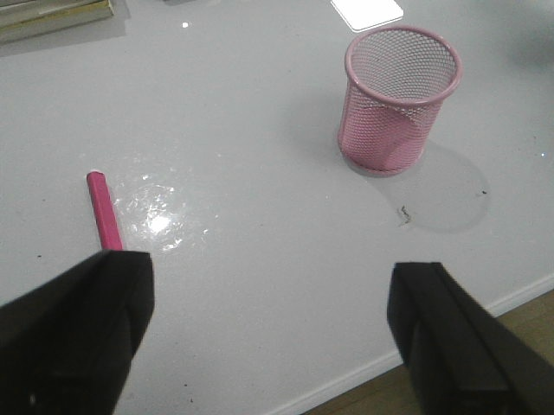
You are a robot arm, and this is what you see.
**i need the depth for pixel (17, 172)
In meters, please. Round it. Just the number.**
0.40

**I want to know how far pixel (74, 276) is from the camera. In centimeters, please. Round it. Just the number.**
9

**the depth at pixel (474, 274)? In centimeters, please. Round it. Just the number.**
34

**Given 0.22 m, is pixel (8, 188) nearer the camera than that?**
No.

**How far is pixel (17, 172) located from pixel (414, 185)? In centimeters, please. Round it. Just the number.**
37

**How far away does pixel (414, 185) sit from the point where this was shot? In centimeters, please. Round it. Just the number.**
39

